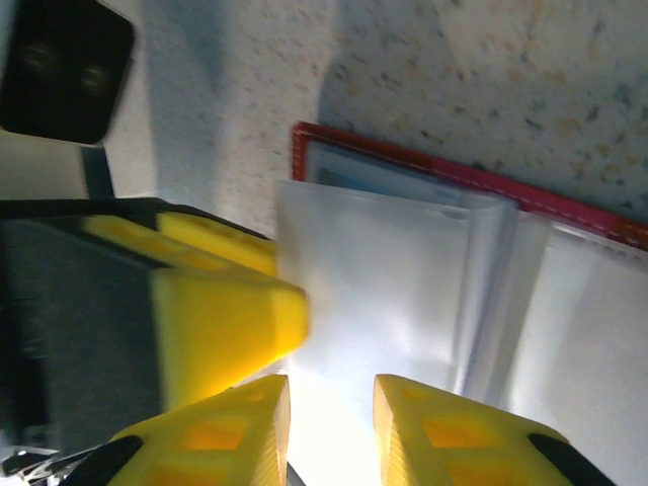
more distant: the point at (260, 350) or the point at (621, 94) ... The point at (260, 350)
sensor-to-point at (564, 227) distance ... 3 inches
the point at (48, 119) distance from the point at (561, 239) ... 5 inches
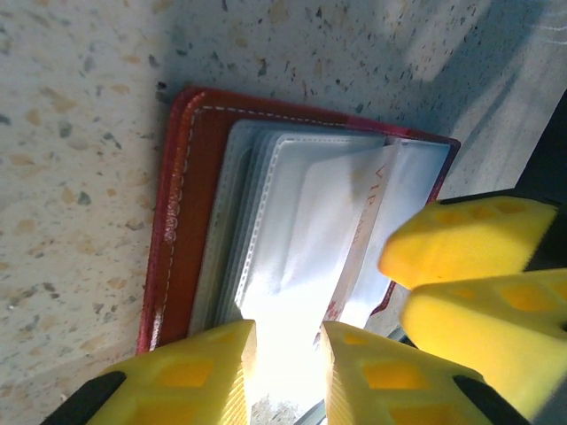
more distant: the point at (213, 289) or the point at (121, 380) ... The point at (213, 289)
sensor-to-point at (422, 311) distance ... 4 inches
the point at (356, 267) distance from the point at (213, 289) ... 3 inches
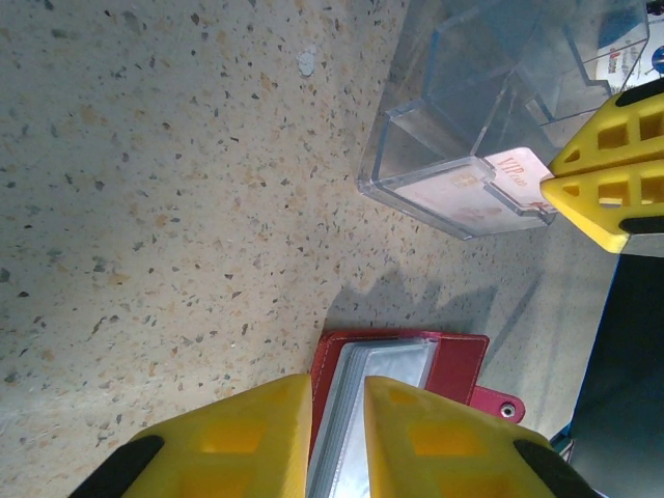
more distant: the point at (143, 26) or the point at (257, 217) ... The point at (257, 217)
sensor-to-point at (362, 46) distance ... 6 inches
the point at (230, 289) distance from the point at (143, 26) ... 3 inches
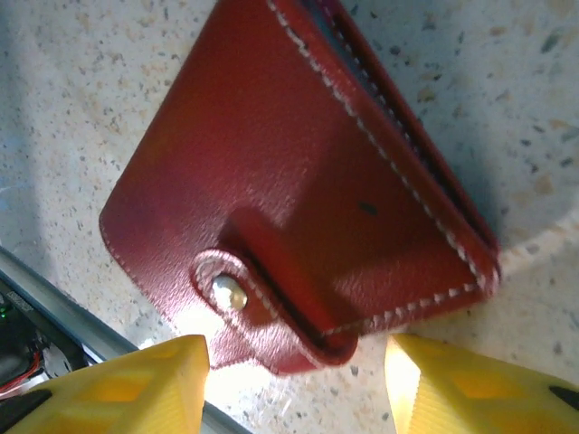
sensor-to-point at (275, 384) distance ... 5 inches
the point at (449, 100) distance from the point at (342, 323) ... 2 inches
